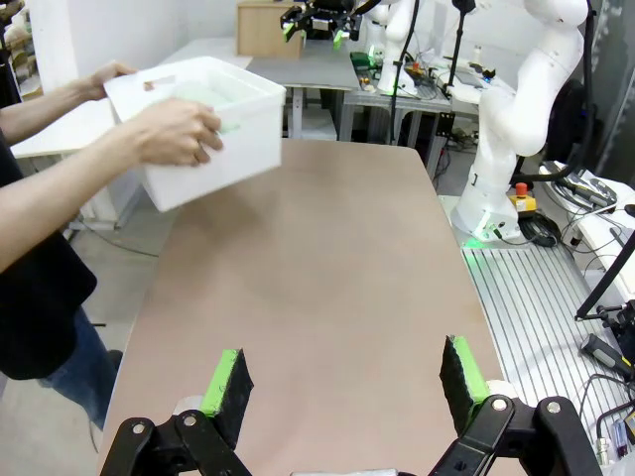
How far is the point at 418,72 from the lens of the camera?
6.928ft

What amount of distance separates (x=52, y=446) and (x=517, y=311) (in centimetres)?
177.7

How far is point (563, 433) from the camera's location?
0.227 ft

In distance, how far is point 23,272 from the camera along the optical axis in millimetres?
423

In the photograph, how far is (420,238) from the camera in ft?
2.39

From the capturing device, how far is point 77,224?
2.01 meters

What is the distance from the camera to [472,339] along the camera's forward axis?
0.55 m

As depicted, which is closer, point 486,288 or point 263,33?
point 486,288

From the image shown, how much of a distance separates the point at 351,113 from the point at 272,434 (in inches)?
71.26

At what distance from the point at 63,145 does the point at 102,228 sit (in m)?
1.19

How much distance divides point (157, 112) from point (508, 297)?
2.765ft

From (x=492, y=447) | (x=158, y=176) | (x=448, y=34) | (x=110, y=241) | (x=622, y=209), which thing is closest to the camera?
(x=492, y=447)

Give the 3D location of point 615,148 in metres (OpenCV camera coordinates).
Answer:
(2.591, -0.851, 2.312)

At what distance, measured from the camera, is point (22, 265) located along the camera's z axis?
1.383 feet

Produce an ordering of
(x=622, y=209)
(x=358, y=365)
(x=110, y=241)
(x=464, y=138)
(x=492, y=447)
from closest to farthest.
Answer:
(x=492, y=447), (x=358, y=365), (x=622, y=209), (x=110, y=241), (x=464, y=138)

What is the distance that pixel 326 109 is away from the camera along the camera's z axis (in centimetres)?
228.4

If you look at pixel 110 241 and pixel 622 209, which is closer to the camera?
pixel 622 209

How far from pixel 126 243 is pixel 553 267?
2145mm

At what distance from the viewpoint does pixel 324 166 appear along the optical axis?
907mm

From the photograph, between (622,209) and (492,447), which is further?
(622,209)

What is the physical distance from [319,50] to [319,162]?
184.1 centimetres

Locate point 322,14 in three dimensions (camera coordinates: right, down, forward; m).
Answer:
(0.005, -0.445, 0.595)

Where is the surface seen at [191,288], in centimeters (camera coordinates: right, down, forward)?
(-22.2, 7.4, 59.3)
